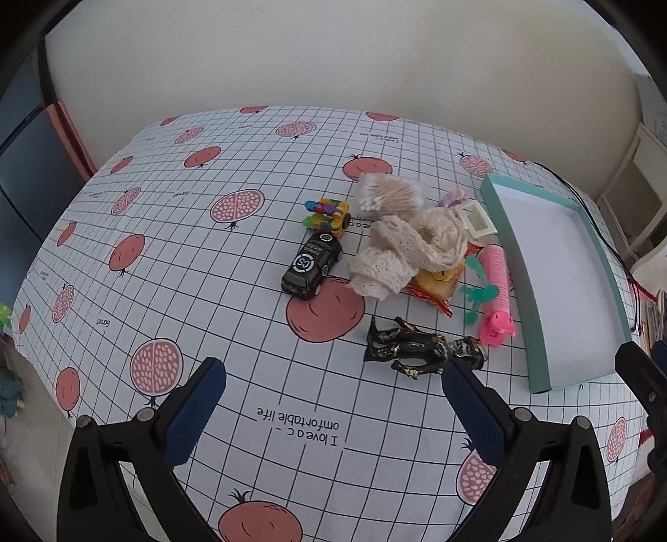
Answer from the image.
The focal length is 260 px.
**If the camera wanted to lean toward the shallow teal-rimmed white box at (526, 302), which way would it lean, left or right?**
Right.

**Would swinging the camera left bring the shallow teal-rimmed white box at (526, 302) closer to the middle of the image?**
No.

